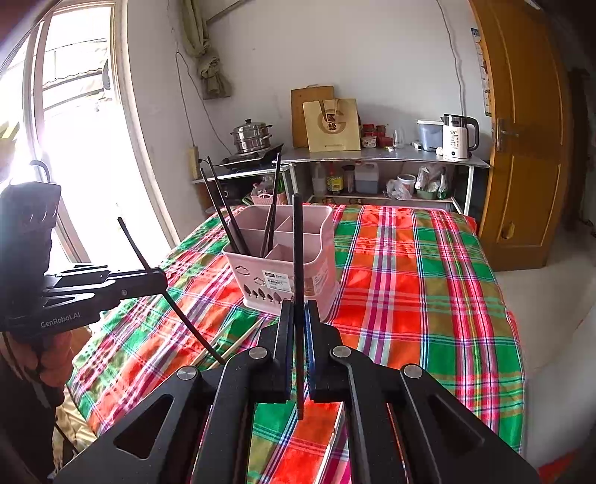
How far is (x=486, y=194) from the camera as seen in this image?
0.930 m

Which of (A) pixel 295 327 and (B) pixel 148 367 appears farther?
(B) pixel 148 367

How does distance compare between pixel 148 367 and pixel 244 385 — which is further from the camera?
pixel 148 367

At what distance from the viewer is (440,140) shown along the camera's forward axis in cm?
102.7

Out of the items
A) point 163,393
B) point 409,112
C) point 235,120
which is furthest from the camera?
point 235,120

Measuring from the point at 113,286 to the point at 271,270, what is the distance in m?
0.199

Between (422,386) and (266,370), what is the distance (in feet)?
0.178

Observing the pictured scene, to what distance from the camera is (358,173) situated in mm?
1426

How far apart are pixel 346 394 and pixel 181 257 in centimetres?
57.1

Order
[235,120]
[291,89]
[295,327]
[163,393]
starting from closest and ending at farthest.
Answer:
[163,393]
[295,327]
[291,89]
[235,120]

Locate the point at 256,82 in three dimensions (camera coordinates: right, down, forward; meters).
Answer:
(-0.298, -1.261, 1.372)

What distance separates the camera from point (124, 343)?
1.054 ft

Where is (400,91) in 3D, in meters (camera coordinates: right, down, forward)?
(0.678, -1.038, 1.118)

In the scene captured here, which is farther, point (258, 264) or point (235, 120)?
point (235, 120)

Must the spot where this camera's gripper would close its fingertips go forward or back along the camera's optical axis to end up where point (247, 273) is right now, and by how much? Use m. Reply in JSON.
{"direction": "forward", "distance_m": 0.199}

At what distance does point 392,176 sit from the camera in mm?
1437

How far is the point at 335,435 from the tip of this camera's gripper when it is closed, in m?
0.176

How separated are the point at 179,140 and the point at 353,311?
5.061ft

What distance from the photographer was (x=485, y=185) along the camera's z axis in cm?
91.0

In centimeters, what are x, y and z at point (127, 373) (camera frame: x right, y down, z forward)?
(-28.3, 20.8, 26.2)

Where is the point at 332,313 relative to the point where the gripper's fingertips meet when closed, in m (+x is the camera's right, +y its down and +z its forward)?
(0.053, 0.059, 0.206)

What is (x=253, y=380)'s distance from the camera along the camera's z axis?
69mm

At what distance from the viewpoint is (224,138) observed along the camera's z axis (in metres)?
1.661

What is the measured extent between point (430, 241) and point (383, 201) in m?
1.127

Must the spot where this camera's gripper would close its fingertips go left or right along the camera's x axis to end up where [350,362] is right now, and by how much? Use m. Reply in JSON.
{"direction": "right", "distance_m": 0.018}

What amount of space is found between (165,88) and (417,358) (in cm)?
177.4

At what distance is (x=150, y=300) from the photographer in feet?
1.388
